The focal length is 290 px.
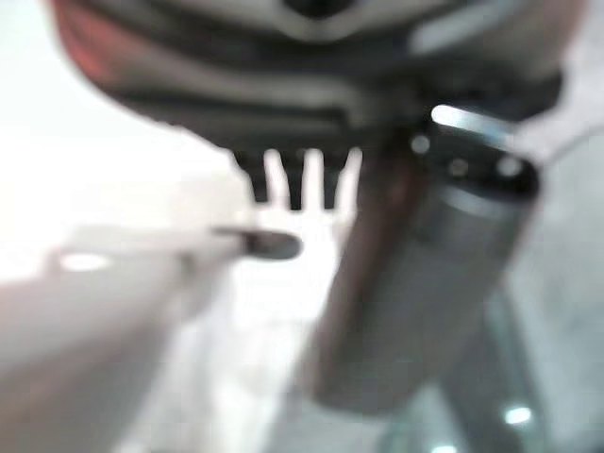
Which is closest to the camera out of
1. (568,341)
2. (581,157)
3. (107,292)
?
(107,292)

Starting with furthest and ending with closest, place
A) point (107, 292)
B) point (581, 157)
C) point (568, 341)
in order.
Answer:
point (581, 157), point (568, 341), point (107, 292)

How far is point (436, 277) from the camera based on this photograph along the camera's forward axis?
5.2cm

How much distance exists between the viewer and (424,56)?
4.0 centimetres

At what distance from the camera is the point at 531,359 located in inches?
6.54

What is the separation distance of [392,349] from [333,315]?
0.053 feet

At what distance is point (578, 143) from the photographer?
23.9 centimetres

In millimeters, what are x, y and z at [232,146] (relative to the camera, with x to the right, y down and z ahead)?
(-19, -21, 67)

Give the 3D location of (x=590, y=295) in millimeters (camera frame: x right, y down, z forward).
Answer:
(153, 32, 158)

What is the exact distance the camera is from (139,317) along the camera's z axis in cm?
10.2

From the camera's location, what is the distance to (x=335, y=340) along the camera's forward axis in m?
0.07

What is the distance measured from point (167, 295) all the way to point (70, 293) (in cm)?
3.8

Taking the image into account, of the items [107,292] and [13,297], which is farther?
[107,292]

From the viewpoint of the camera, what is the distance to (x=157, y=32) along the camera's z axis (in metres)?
0.04

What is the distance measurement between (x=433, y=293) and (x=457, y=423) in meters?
0.17

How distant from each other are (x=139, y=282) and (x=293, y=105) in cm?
11.9

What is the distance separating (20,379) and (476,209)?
0.12 metres

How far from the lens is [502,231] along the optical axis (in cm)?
4.6

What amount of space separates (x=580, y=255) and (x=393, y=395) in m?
0.18

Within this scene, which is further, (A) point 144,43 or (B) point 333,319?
(B) point 333,319

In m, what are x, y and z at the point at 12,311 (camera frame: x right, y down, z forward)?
(-0.088, 0.022, 0.082)

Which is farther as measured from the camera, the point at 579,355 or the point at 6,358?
the point at 579,355

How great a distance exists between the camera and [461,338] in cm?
6.1
